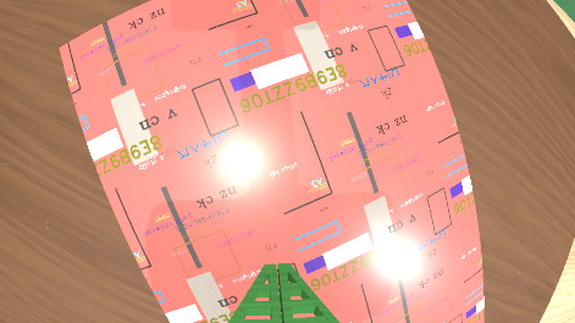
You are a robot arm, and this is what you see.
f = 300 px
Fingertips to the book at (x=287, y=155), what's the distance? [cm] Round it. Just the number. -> 4
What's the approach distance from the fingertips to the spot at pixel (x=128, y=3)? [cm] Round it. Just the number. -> 7
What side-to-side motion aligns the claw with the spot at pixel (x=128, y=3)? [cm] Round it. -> 6 left
